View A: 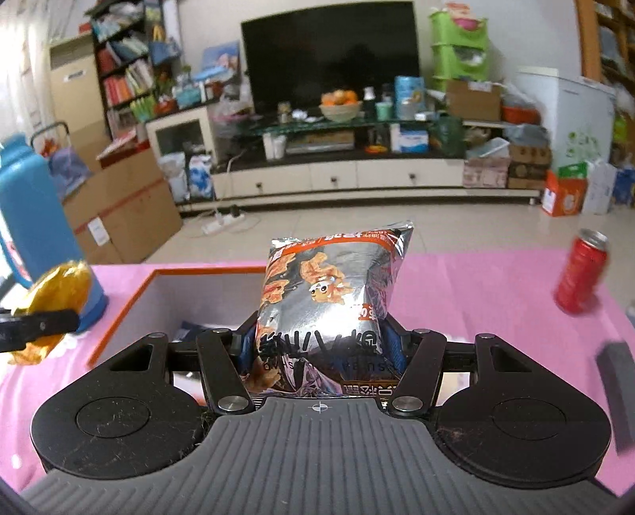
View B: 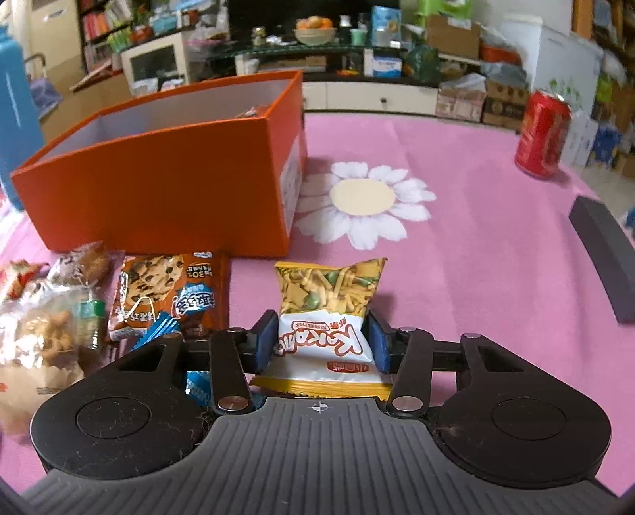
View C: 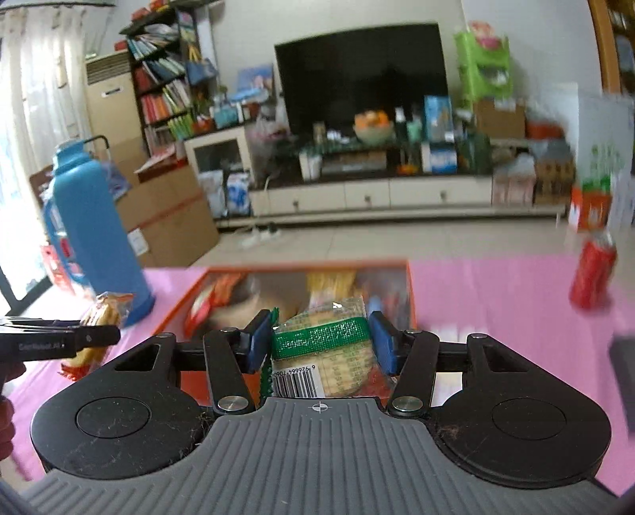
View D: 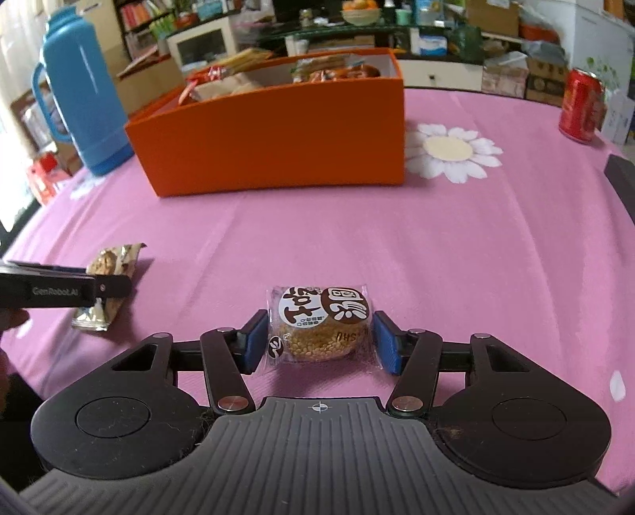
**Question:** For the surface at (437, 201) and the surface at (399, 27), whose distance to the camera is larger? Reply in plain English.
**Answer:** Of the surface at (437, 201) and the surface at (399, 27), the more distant from the viewpoint is the surface at (399, 27).

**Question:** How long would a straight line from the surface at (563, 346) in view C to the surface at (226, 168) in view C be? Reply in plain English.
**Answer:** The distance of the surface at (563, 346) in view C from the surface at (226, 168) in view C is about 1.97 m.

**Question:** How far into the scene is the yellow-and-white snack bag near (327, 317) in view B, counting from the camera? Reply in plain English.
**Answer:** The yellow-and-white snack bag near (327, 317) in view B has a depth from the camera of 0.12 m.

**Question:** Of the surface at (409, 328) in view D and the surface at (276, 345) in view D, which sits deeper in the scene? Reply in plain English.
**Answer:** Comparing the surface at (409, 328) in view D with the surface at (276, 345) in view D, the object at greater depth is the surface at (409, 328) in view D.

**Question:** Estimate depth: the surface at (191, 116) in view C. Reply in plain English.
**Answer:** Seen from the camera, the surface at (191, 116) in view C lies at a depth of 1.88 m.

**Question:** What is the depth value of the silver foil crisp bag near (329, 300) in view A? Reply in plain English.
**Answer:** The silver foil crisp bag near (329, 300) in view A has a depth from the camera of 0.12 m.

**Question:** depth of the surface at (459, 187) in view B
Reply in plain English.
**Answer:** The distance between the lens and the surface at (459, 187) in view B is 0.28 m.

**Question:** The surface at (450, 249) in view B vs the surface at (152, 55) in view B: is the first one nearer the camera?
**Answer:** Yes

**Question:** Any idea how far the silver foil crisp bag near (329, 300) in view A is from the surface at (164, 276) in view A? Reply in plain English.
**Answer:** The segment joining the silver foil crisp bag near (329, 300) in view A and the surface at (164, 276) in view A has a length of 0.32 m.

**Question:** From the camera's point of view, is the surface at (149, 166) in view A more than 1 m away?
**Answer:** Yes

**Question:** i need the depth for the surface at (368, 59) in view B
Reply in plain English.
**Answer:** Relative to the camera, the surface at (368, 59) in view B sits at a depth of 1.27 m.

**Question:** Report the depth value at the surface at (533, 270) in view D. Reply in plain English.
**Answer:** As far as I can tell, the surface at (533, 270) in view D is 0.18 m from the camera.

